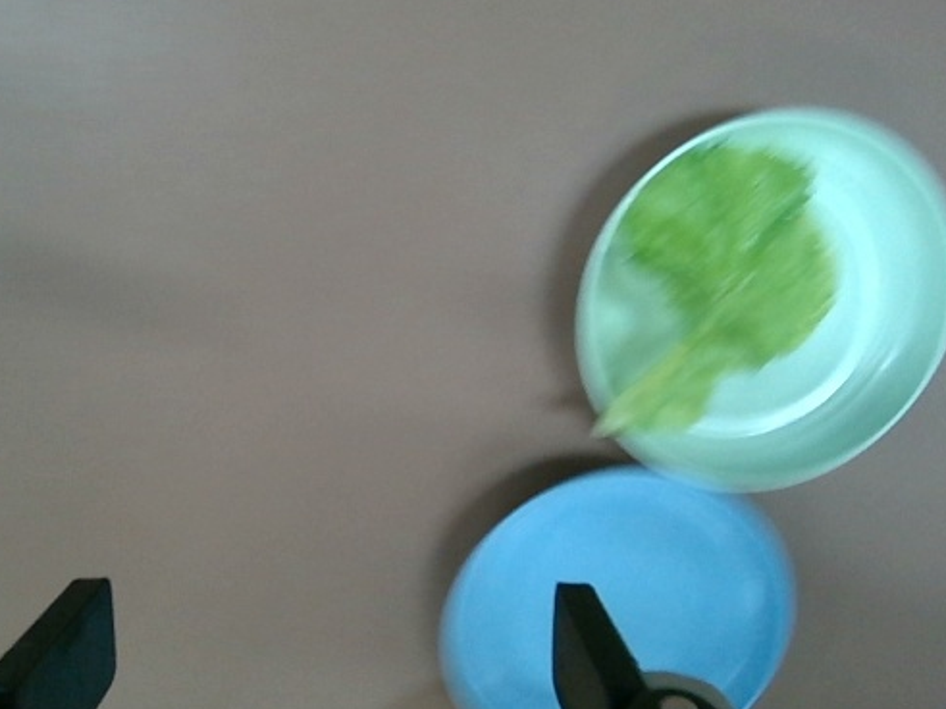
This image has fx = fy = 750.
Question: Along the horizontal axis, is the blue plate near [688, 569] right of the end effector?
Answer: Yes

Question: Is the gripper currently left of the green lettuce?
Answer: Yes

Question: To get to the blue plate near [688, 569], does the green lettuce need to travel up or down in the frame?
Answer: Down

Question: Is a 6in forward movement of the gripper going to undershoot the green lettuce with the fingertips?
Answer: Yes

